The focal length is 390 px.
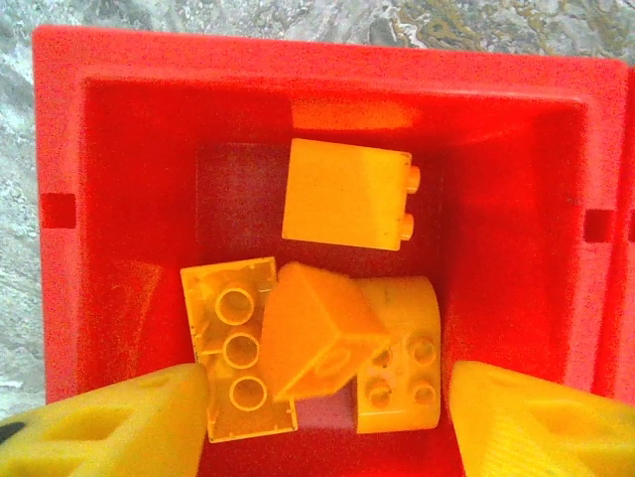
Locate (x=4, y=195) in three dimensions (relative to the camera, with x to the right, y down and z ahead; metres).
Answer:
(-0.123, -0.017, 0.149)

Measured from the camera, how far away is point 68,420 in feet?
0.219

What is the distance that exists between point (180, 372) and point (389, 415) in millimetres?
92

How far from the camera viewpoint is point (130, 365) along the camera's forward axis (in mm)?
99

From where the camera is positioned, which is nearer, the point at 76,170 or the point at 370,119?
the point at 76,170

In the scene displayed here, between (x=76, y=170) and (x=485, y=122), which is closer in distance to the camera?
(x=76, y=170)

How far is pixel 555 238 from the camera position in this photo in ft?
0.301

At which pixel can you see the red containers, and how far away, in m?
(110, 220), 0.086 m

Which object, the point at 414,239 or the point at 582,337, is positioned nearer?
the point at 582,337

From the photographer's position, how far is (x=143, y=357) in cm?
10.7

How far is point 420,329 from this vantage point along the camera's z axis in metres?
0.143

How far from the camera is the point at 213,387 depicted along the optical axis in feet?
0.443

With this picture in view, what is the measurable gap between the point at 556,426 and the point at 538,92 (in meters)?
0.066

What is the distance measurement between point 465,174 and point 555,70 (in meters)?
0.063

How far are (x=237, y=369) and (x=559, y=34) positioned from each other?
179 millimetres

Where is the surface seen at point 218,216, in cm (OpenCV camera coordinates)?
(-4.0, -0.9, 15.2)

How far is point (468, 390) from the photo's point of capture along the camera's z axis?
82 millimetres

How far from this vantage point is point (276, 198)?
0.499 feet
